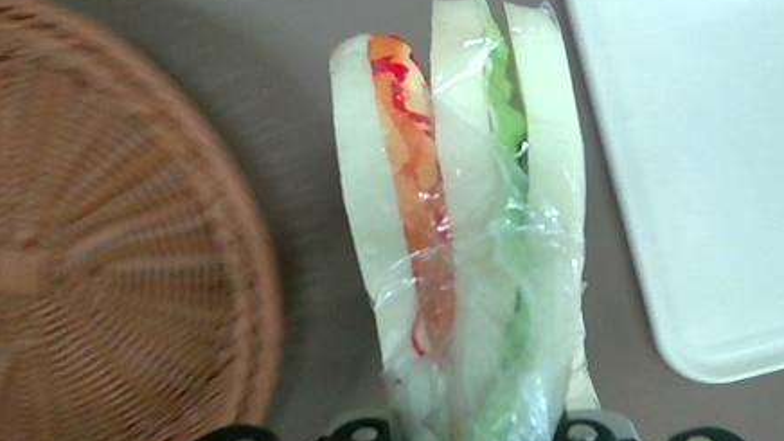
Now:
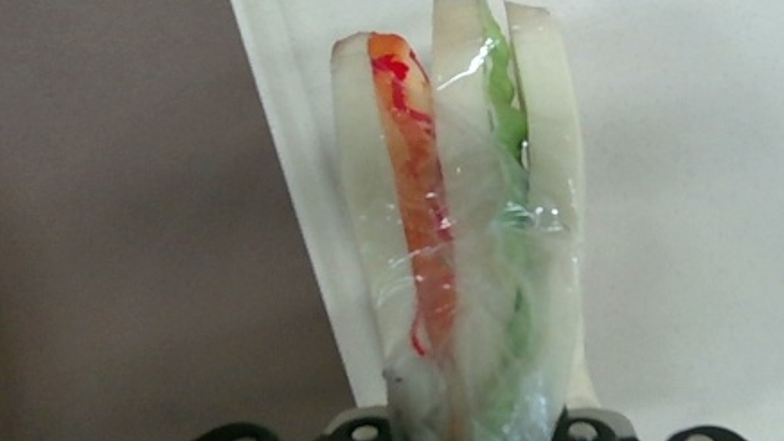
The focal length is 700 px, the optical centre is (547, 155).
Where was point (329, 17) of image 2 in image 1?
[620, 5]
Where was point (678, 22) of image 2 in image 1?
out of view
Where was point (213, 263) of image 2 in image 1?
hidden
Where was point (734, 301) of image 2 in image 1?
out of view
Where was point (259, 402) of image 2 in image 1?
hidden
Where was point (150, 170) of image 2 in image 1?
hidden
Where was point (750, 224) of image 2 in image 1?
out of view
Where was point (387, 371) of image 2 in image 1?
on the gripper
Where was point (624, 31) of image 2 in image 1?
out of view
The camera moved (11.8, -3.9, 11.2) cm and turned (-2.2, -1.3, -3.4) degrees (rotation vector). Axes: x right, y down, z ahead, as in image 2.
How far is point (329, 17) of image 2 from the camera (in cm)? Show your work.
Same point in image 1: (620, 5)
Lens distortion: small
With the camera's turn undone = (620, 5) rotated by (2.2, 1.3, 3.4) degrees = (647, -19)
Shift in x = 647 - 329 = 318 px
Pixels from centre = 647 - 547 = 100 px
Depth = (focal length * move right - pixels from centre * move ahead) / shift = (700 * 11.8 - 100 * 11.2) / 318 = (8260 - 1120) / 318 = 7140 / 318 = 22.5 cm
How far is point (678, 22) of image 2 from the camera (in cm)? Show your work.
Same point in image 1: out of view, so can't triangulate
Depth by eye ≈ 22.2 cm
